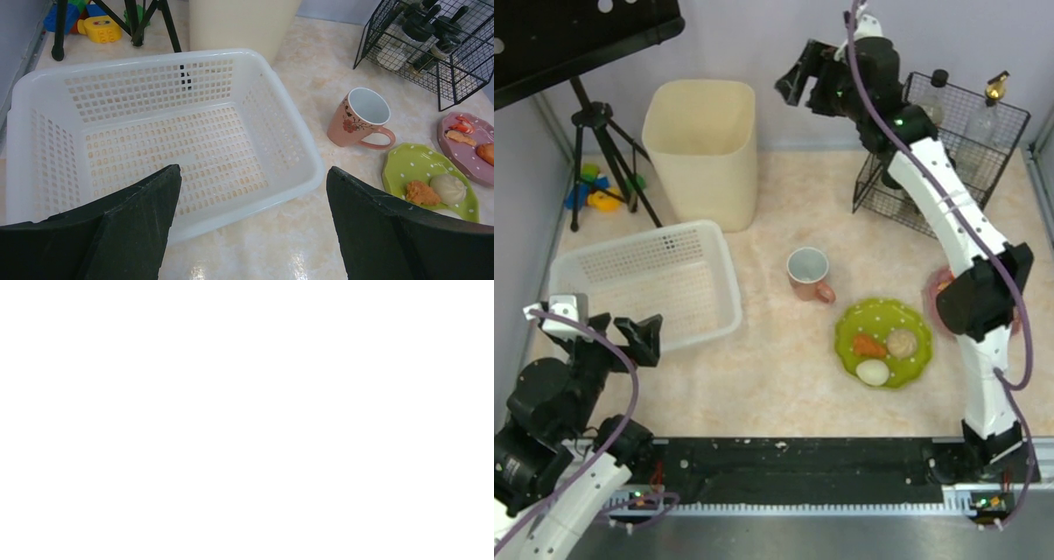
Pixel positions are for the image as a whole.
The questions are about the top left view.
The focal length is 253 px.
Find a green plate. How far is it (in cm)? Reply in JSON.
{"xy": [408, 160], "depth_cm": 51.5}
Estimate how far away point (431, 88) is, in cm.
67.5
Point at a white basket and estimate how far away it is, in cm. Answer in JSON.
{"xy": [157, 140], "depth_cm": 41.8}
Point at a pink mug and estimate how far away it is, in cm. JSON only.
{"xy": [360, 118], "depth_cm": 41.4}
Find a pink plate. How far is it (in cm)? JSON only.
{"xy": [466, 156], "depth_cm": 55.9}
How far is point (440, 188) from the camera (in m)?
0.467
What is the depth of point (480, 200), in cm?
51.5
